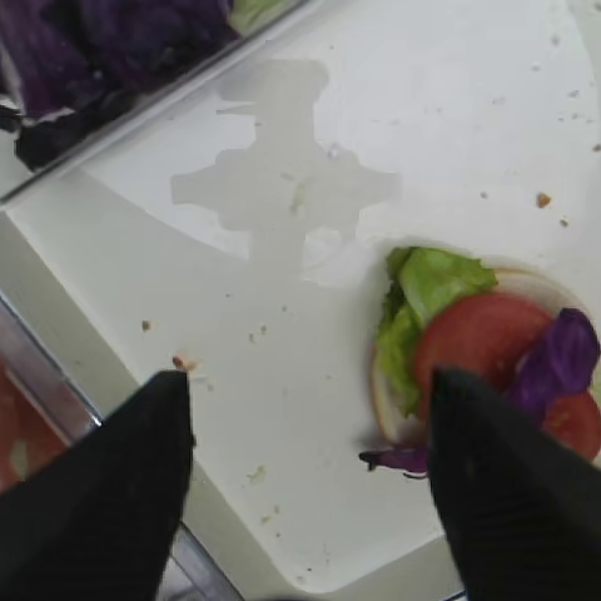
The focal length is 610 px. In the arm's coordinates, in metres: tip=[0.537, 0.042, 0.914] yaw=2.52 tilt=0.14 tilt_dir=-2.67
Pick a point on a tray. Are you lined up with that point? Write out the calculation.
Tray: at (382, 128)
Going straight down, the gripper lands at: (285, 267)
Error right in the picture: about 0.036 m
Error up in the picture: about 0.053 m
Picture right, in the arm's axes = (cos(yaw), sin(yaw)) = (cos(2.52), sin(2.52)) = (-0.813, 0.582)
Picture up, in the arm's axes = (-sin(yaw), cos(yaw)) = (-0.582, -0.813)
Move = error right * picture right + error up * picture up = 0.036 * (-0.813, 0.582) + 0.053 * (-0.582, -0.813) = (-0.060, -0.022) m
Goal = tip + move = (0.537, 0.042) + (-0.060, -0.022) = (0.477, 0.020) m
Length of the move = sqrt((-0.060)^2 + (-0.022)^2) = 0.064 m
Lined up (within 0.02 m)? 0.064 >= 0.02, so no
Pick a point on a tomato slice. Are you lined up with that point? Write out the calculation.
Tomato slice: at (574, 422)
Going straight down, the gripper lands at: (285, 267)
Error right in the picture: about 0.107 m
Error up in the picture: about -0.056 m
Picture right, in the arm's axes = (cos(yaw), sin(yaw)) = (cos(2.52), sin(2.52)) = (-0.813, 0.582)
Picture up, in the arm's axes = (-sin(yaw), cos(yaw)) = (-0.582, -0.813)
Move = error right * picture right + error up * picture up = 0.107 * (-0.813, 0.582) + (-0.056) * (-0.582, -0.813) = (-0.054, 0.108) m
Goal = tip + move = (0.537, 0.042) + (-0.054, 0.108) = (0.483, 0.150) m
Length of the move = sqrt((-0.054)^2 + 0.108^2) = 0.121 m
Lined up (within 0.02 m)? 0.121 >= 0.02, so no
